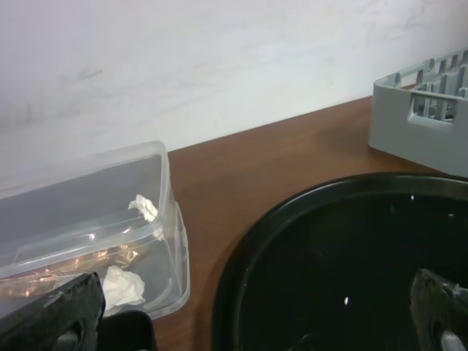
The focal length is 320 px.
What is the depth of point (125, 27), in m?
0.506
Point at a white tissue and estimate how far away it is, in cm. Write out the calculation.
Position in the image: (123, 283)
Edges: (121, 270), (125, 303)
Apparent size = sqrt((125 - 121)**2 + (303 - 270)**2) = 33 px
True size ~ 3.1 cm
Depth = focal length * true size / apparent size = 320 * 3.1 / 33 = 30.1 cm
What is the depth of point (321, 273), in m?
0.312
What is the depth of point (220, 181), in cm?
49.6
